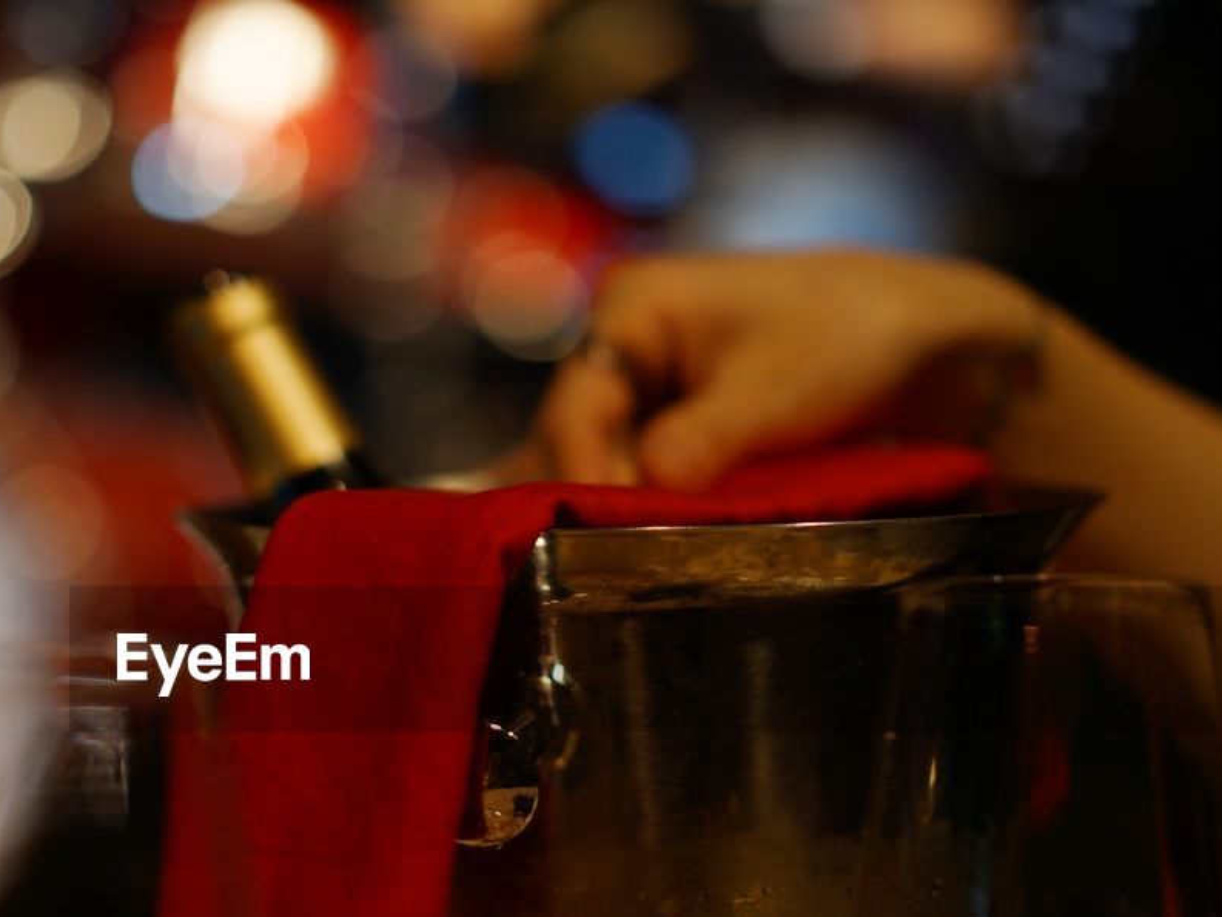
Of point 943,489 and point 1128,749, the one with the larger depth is point 943,489.
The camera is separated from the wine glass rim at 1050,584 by 25 inches.
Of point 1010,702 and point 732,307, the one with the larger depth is point 732,307.
